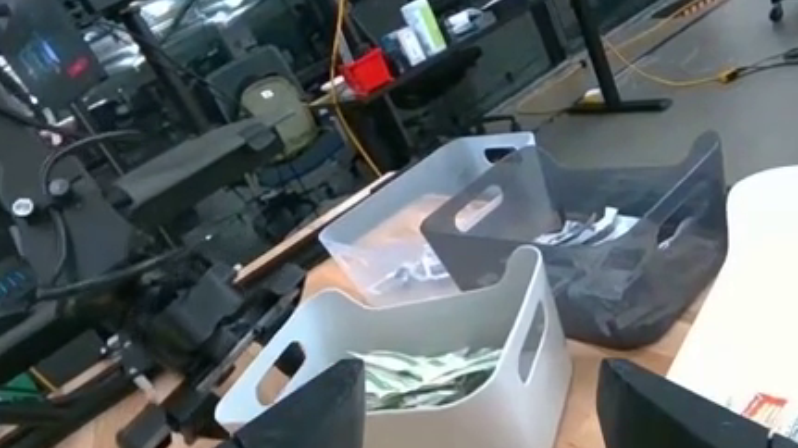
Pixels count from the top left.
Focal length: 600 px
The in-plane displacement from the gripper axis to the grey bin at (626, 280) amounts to 10.5 cm right and 7.1 cm down.
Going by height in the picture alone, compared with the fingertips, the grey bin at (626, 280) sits higher.
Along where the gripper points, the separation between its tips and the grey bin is 24.0 cm.
